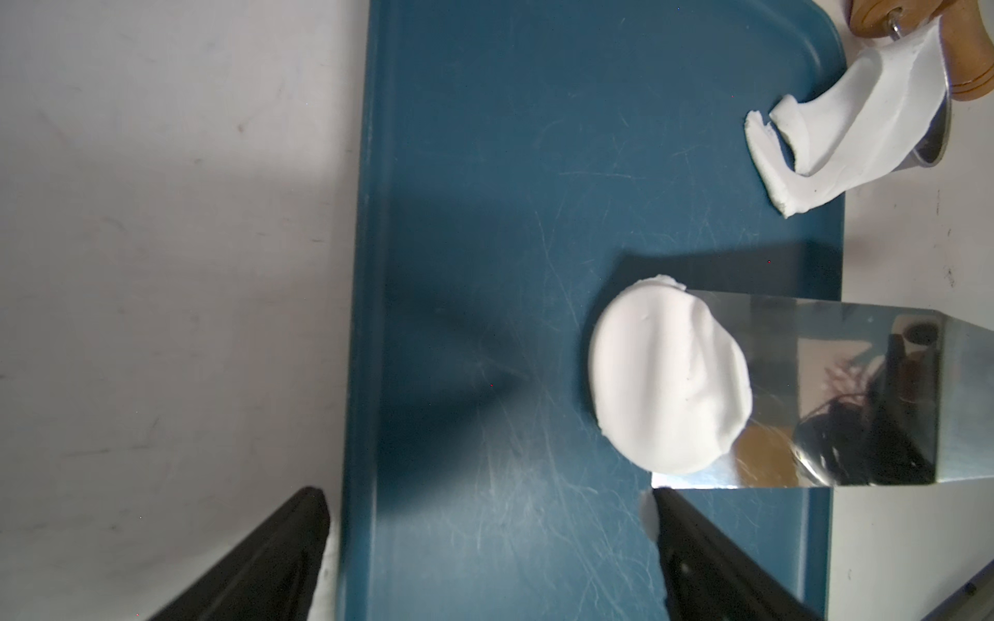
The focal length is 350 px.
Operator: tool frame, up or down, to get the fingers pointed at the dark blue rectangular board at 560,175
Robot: Up
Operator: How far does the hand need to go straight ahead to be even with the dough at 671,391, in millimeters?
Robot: 44 mm
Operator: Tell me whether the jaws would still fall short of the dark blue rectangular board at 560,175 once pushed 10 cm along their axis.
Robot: No
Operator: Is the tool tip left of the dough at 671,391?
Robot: Yes
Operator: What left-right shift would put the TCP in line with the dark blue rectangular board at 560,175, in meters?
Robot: Right by 0.027 m
